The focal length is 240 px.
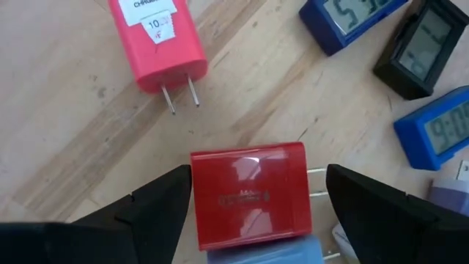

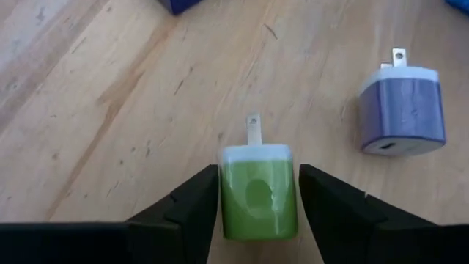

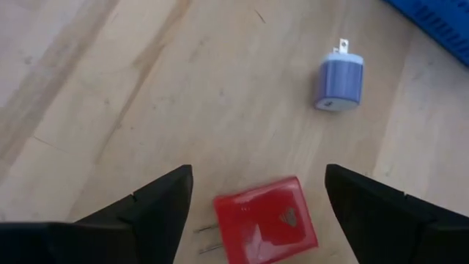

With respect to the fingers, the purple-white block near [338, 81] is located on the right.
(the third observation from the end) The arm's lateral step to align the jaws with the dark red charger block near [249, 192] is 0.5 centimetres to the left.
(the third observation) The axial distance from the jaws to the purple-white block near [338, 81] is 6.7 centimetres.
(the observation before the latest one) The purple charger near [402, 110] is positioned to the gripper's right.
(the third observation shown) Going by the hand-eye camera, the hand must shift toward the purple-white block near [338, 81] up.
